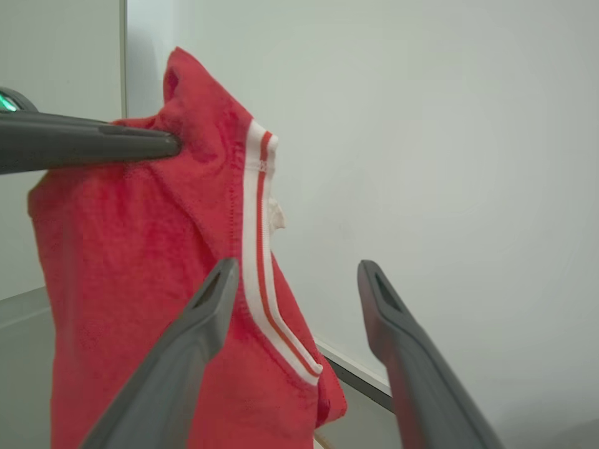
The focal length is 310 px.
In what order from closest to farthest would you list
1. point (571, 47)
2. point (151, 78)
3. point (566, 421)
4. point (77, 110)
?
point (571, 47) → point (566, 421) → point (77, 110) → point (151, 78)

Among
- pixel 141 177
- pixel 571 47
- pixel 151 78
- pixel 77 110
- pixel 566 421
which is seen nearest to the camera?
pixel 141 177

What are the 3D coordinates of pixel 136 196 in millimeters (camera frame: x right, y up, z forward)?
(-67, 12, 125)

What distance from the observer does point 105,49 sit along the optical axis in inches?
27.13

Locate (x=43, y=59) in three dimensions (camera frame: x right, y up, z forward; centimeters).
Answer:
(-50.0, 32.3, 59.4)

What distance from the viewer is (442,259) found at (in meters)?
0.538

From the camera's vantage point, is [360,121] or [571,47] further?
[360,121]

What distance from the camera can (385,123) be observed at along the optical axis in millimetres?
557

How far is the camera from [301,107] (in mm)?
657

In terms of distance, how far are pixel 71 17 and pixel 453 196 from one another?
0.796 m

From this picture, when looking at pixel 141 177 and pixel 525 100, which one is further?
pixel 525 100

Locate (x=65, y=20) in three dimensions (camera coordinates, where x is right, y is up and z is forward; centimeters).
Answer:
(-45.3, 39.5, 59.1)

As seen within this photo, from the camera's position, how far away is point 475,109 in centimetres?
47.0

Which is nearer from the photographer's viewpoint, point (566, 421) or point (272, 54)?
point (566, 421)

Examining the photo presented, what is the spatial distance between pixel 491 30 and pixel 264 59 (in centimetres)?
43.8

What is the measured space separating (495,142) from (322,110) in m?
0.318

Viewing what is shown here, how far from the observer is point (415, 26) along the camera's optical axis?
1.629 ft

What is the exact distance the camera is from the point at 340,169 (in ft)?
2.061

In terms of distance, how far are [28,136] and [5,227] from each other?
0.657m

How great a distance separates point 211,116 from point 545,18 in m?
0.506

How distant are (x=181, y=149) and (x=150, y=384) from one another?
98mm

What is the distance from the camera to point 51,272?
0.408 feet

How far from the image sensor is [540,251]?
1.470 ft
